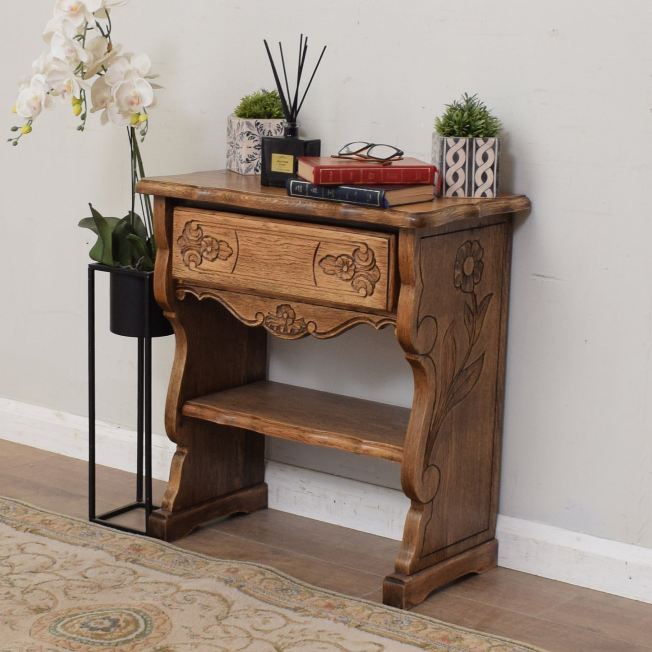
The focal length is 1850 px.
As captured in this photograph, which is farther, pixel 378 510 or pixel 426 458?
pixel 378 510

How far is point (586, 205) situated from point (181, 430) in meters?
1.17

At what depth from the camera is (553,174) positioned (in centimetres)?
406

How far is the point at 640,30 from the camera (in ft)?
12.4

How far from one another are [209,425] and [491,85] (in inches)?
45.3

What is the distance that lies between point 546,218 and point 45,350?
2.17m

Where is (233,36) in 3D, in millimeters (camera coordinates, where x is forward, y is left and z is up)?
(4787, 239, 749)

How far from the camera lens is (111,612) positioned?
374 cm

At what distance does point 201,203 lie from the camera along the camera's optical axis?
4355 millimetres

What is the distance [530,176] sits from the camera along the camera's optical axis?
4.11 metres

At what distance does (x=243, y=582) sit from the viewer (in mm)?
3994

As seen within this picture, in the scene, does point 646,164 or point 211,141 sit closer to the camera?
point 646,164

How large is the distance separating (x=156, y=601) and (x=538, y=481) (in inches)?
38.3

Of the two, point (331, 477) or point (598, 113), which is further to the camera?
point (331, 477)

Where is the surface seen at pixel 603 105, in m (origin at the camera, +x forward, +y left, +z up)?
(3.91, -0.59, 0.47)

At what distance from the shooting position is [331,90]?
4.55 m

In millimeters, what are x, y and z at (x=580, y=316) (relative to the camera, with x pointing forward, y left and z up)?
(4080, -562, 21)

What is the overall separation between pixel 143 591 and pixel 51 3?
2068mm

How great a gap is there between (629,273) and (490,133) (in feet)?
1.39

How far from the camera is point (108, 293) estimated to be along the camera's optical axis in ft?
17.9

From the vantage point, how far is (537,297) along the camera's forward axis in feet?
13.7
